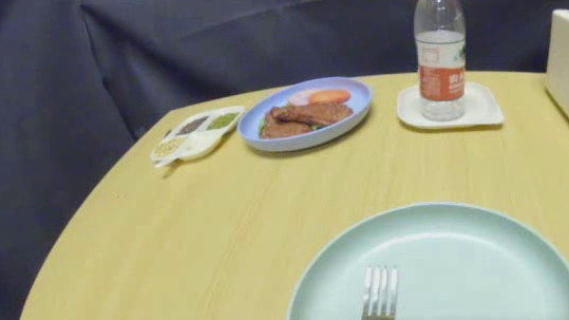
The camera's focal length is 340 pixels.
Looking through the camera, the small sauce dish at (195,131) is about 611mm away.
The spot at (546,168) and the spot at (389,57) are 509mm apart.
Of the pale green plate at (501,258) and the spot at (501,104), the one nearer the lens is the pale green plate at (501,258).
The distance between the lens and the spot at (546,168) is 280mm.
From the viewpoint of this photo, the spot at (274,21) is 742mm away.
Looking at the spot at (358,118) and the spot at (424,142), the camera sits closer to the spot at (424,142).
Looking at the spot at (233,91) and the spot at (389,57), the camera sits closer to the spot at (389,57).
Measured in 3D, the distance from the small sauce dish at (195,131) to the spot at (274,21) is 351mm.
